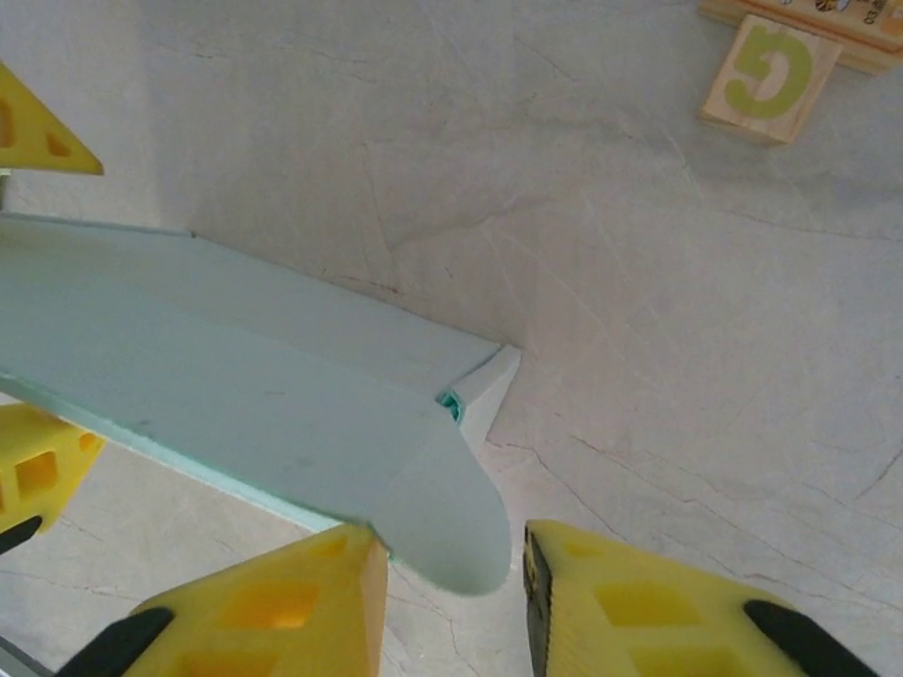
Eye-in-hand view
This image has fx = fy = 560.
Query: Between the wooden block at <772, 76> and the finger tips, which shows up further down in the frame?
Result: the finger tips
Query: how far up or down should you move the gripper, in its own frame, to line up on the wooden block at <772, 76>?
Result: 7.1 cm up
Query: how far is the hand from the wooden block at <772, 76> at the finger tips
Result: 16.9 cm
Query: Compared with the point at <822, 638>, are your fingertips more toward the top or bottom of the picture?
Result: top
